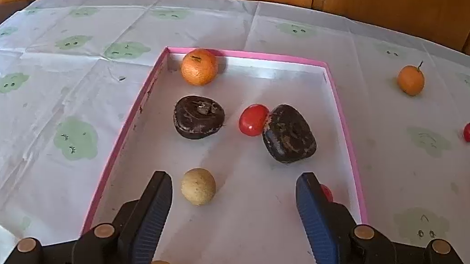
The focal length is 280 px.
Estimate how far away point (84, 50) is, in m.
0.355
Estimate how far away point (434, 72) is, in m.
0.373
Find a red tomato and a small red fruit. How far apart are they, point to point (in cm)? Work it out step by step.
Red tomato: pixel (251, 122), depth ≈ 24.0 cm
Small red fruit: pixel (468, 136), depth ≈ 25.6 cm
Gap in the image plane ≈ 28.6 cm
Depth gap = 25.6 - 24.0 = 1.6 cm
Distance = √(gap in the image plane² + depth gap²) = √(28.6² + 1.6²) = 28.6 cm
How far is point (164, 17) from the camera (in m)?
0.424
